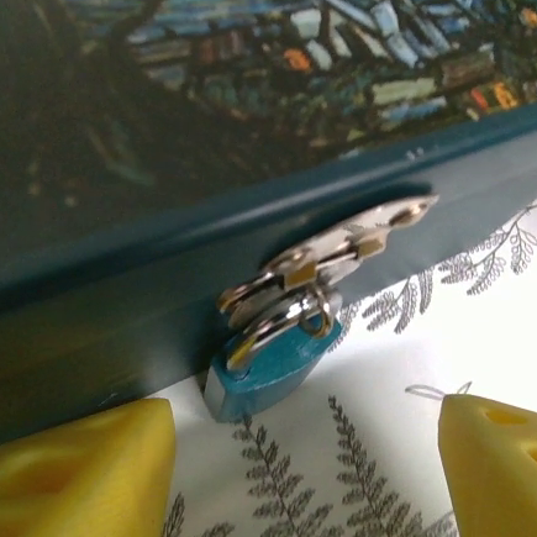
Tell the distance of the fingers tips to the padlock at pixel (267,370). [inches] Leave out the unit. 0.6
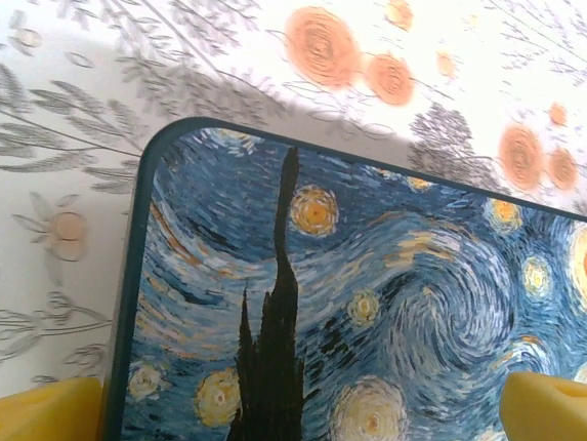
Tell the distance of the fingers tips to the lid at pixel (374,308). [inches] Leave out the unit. 1.1
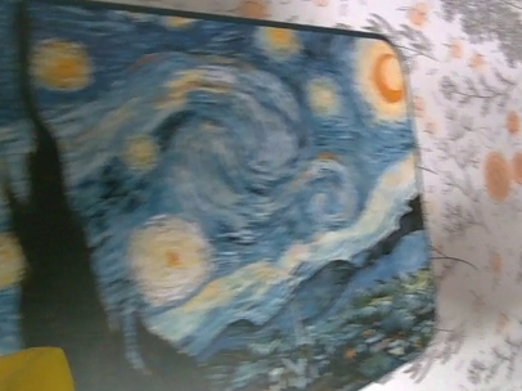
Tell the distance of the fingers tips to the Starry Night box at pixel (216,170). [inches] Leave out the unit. 2.7
